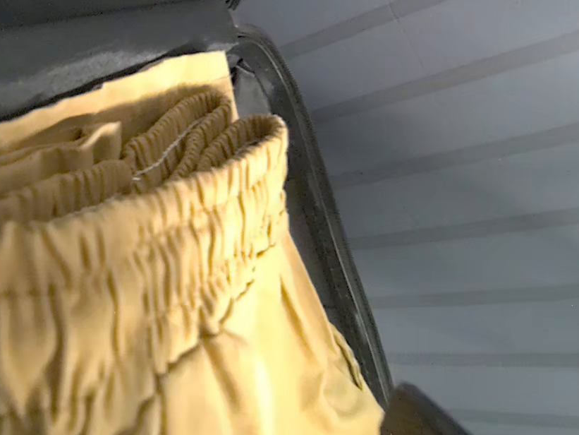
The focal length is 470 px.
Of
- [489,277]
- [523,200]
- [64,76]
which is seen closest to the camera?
[64,76]

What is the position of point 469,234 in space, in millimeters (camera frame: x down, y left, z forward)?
(8, -132, 437)

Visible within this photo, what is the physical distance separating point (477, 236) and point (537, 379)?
0.126 metres

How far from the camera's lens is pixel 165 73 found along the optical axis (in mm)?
178

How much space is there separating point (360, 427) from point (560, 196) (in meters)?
0.232

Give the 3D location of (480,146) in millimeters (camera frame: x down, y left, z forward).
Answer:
(-53, -133, 403)

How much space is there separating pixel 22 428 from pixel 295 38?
0.362 meters

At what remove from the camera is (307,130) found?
0.349 metres

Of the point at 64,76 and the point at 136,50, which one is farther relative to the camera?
the point at 136,50

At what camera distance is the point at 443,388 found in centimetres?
51.1

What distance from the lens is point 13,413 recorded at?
0.077 metres

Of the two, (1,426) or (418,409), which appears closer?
(1,426)

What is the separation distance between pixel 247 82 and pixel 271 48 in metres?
0.026

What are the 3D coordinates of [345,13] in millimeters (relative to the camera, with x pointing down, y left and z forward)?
(-147, -41, 377)

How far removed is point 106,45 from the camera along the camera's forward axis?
0.147 m

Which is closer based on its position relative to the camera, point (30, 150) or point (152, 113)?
point (30, 150)

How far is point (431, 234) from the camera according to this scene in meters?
0.445

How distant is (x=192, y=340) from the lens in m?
0.110

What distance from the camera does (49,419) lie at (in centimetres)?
8.0

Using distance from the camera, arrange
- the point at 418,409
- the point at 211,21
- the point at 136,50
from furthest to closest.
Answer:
the point at 211,21 > the point at 136,50 > the point at 418,409

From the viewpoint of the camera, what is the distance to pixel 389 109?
0.404 meters

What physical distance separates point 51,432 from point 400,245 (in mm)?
397

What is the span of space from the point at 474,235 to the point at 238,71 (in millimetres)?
231
